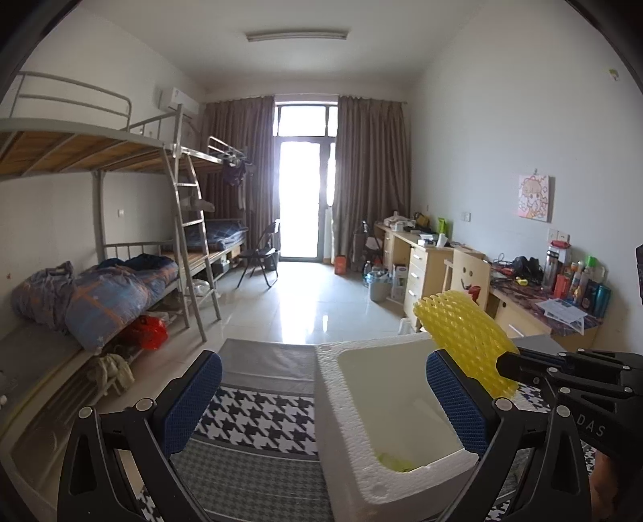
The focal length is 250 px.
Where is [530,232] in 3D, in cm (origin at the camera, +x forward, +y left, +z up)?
(118.6, -136.8, 31.2)

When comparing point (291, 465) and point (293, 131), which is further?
point (293, 131)

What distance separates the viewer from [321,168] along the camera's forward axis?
11.701ft

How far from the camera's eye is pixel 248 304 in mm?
2438

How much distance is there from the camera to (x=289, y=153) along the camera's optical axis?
3493 mm

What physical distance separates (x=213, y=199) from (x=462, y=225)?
345.6 centimetres

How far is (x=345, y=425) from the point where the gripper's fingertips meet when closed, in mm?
75

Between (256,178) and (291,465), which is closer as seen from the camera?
(291,465)

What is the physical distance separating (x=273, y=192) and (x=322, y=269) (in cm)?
139.7

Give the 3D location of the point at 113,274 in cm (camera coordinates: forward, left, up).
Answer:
(97.8, 112.9, 3.0)

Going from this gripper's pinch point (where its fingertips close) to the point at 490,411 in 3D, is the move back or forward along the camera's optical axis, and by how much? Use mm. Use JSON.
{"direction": "back", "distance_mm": 70}

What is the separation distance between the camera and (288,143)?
343.9 centimetres

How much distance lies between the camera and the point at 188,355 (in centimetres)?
152.8

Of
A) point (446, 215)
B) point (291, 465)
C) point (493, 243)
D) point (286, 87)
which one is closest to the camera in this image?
point (291, 465)

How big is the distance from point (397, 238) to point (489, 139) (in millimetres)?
1456

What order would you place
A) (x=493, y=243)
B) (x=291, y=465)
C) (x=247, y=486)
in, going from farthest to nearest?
(x=493, y=243) → (x=291, y=465) → (x=247, y=486)

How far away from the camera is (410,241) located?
209.4cm

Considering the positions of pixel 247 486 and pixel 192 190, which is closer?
pixel 247 486

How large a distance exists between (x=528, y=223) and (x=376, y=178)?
8.594ft

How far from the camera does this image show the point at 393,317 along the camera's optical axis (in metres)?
2.305

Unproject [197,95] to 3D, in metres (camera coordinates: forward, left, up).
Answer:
(2.702, 1.982, 2.889)

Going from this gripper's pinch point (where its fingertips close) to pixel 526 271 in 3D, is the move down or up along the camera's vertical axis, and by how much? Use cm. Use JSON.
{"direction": "up", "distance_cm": 8.0}

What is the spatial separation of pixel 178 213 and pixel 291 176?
248.8cm

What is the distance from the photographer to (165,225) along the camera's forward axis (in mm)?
2792

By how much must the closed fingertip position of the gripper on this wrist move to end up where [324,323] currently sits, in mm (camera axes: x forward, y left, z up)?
(2033, -7, -352)

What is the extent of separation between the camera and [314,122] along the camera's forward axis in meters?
3.355
